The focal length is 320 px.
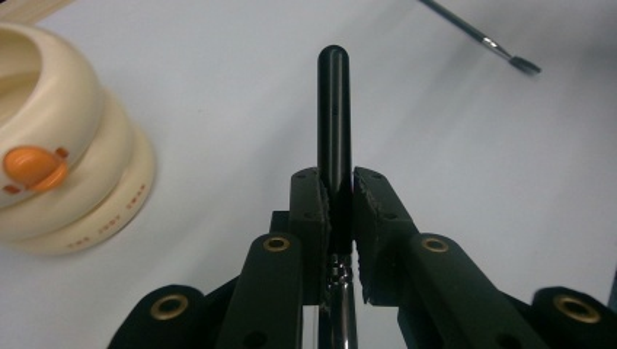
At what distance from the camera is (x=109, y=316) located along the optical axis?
0.18m

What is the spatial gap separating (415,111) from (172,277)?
0.701ft

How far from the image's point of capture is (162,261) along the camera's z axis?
199 mm

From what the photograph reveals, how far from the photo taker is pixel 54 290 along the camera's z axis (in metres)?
0.19

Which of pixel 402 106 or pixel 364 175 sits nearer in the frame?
pixel 364 175

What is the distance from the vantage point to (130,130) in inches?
7.46

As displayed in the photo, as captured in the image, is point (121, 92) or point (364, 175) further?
point (121, 92)

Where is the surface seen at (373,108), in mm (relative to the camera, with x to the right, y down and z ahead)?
(52, -54, 255)

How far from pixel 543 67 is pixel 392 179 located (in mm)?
184

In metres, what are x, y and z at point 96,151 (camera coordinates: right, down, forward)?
(-0.109, -0.012, 0.162)

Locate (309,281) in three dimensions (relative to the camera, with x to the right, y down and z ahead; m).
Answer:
(0.000, 0.026, 0.077)

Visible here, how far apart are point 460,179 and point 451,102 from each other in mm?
71

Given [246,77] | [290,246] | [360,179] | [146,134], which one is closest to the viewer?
[290,246]

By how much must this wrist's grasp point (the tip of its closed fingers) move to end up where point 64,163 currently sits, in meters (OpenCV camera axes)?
(-0.119, -0.012, 0.027)

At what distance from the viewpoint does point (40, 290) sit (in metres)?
0.19

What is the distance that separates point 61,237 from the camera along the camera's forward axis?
0.17m

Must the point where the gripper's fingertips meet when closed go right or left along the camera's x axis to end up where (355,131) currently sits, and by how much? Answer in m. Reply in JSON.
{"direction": "right", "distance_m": 0.027}

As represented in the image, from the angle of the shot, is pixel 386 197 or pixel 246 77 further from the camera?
pixel 246 77

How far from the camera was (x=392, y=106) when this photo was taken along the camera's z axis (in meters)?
0.26

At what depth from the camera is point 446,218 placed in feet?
0.70

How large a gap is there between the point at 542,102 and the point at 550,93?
14mm

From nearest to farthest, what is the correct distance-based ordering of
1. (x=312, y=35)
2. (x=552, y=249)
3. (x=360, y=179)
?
(x=360, y=179) → (x=552, y=249) → (x=312, y=35)

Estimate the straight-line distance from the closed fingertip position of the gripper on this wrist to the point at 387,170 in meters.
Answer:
0.13

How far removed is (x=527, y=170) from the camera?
231 mm

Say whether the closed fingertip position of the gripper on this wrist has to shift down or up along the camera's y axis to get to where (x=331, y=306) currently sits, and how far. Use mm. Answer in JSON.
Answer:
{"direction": "down", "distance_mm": 26}

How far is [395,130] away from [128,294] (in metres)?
0.21

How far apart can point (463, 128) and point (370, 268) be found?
209 millimetres
